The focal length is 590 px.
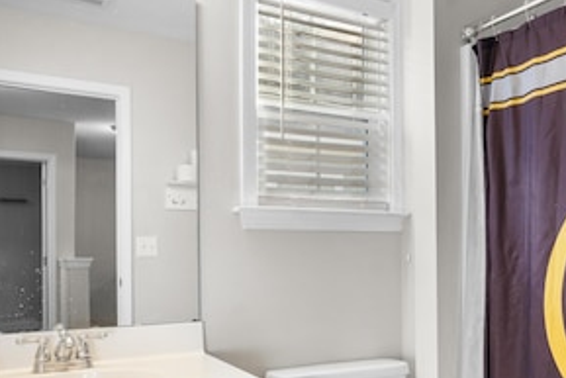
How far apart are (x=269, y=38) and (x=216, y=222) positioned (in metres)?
0.70

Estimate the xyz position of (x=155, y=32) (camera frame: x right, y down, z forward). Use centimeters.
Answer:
(-40, -50, 209)

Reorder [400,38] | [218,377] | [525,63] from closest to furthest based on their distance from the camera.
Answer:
[218,377] → [525,63] → [400,38]

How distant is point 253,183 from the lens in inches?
84.7

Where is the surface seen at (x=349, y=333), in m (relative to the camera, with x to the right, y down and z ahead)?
(0.26, 0.57, 2.25)

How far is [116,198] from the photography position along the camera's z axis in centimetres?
200

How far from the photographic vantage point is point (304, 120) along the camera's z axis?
2266 mm

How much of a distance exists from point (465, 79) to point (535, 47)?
11.9 inches

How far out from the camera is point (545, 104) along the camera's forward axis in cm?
190

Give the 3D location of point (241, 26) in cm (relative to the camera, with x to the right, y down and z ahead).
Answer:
(-13, -56, 220)

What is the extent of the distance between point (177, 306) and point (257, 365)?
0.36 metres

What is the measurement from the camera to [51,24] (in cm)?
199

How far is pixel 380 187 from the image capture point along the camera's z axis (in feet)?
7.73

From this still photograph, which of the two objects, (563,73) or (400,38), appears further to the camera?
(400,38)

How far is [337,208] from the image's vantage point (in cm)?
225

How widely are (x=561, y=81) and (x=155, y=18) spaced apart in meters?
1.33

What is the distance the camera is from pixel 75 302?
75.3 inches

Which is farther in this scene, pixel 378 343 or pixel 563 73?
pixel 378 343

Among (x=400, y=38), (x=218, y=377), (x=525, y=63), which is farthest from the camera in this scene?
(x=400, y=38)

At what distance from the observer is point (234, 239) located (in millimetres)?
2128

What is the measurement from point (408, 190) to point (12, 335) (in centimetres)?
144

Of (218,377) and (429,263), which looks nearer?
(218,377)

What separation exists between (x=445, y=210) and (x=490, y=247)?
0.22 meters
